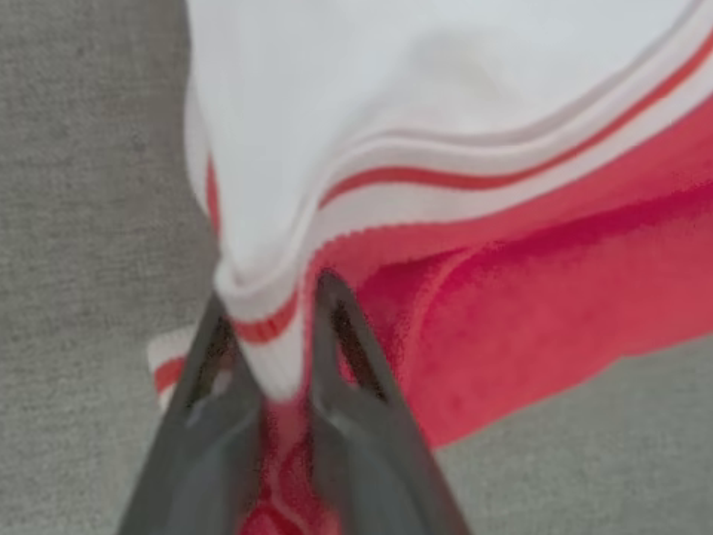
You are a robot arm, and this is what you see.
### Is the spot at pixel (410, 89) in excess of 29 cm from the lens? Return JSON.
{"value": false}

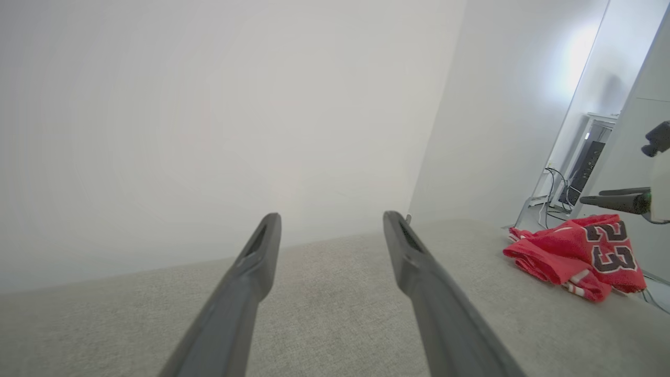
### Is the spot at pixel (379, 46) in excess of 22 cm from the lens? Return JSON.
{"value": true}

